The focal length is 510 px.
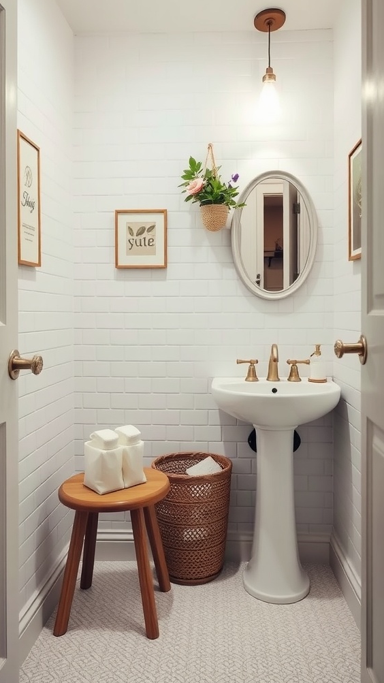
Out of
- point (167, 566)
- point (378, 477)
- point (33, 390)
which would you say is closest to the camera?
point (378, 477)

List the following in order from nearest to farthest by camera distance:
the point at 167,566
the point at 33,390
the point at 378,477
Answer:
1. the point at 378,477
2. the point at 33,390
3. the point at 167,566

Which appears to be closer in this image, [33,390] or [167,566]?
[33,390]

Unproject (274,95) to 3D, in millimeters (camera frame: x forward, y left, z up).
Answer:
(2373, -382, 1136)

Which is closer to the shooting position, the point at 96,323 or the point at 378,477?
the point at 378,477

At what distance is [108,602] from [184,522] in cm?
45

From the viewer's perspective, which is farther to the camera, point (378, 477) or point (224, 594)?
point (224, 594)

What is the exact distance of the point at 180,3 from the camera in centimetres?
228

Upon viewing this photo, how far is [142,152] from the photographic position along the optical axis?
2.53 m

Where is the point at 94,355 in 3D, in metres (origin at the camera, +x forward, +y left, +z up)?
(2.58, 0.49, -0.07)

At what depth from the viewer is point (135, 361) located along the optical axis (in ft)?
8.45

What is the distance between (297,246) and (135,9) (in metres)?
1.31

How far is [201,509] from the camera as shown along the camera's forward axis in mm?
2255

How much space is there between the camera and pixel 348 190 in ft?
7.09

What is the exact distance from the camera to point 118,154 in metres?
2.53

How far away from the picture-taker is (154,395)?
258 cm

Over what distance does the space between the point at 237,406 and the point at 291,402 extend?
0.72 ft

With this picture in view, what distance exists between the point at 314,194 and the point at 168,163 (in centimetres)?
73

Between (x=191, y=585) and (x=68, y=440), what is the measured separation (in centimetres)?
88

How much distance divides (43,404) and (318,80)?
199 cm

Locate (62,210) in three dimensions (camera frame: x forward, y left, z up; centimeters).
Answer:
(237, 60, 61)

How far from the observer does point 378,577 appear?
1.07 meters

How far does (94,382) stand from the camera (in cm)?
258
